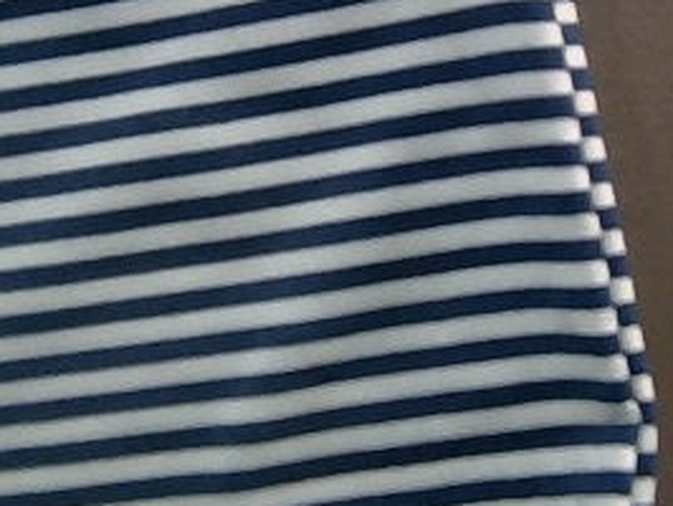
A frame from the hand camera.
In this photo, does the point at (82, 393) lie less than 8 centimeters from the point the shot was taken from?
no
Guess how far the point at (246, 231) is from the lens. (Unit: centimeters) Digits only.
17.3
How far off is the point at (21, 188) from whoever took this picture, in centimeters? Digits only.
18.0
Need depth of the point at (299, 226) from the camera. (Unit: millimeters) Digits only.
170
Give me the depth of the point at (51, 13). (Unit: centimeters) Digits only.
18.0
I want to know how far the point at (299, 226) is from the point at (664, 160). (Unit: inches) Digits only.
2.1
